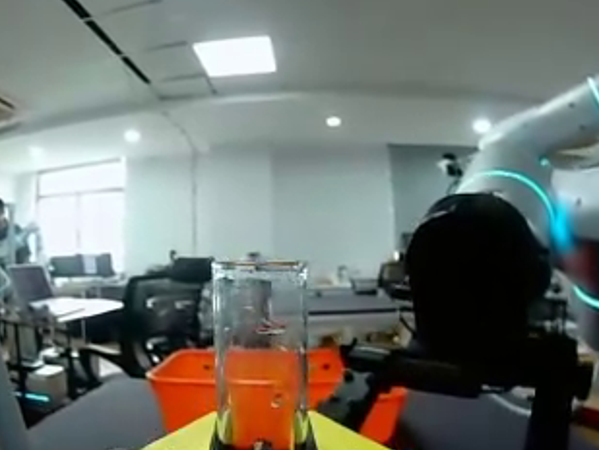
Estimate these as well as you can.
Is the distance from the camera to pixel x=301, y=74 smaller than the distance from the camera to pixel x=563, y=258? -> No.
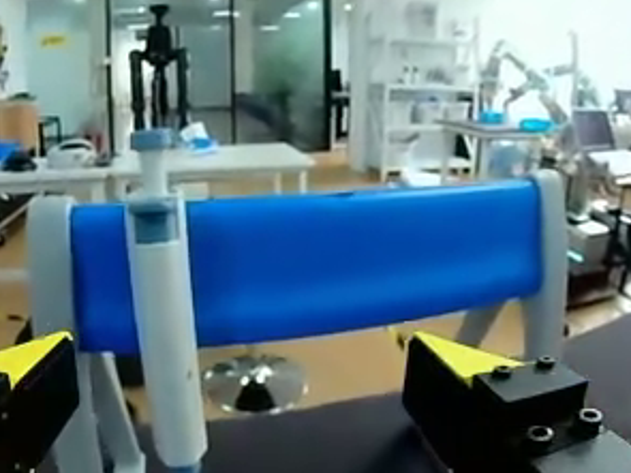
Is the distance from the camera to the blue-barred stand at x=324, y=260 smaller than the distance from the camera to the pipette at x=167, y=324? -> No.
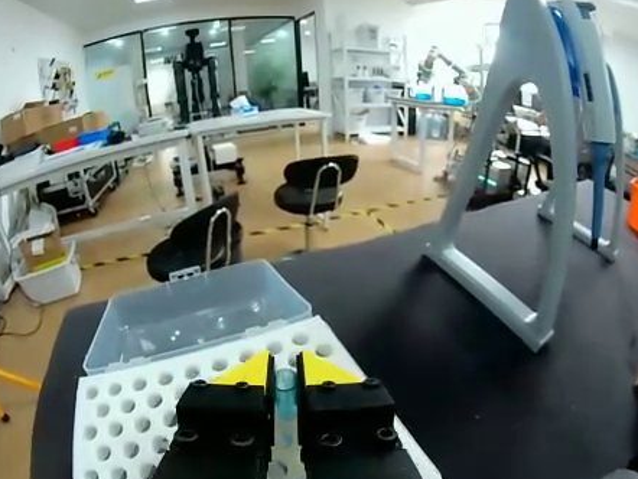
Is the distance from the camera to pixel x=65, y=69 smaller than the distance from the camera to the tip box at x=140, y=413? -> No.
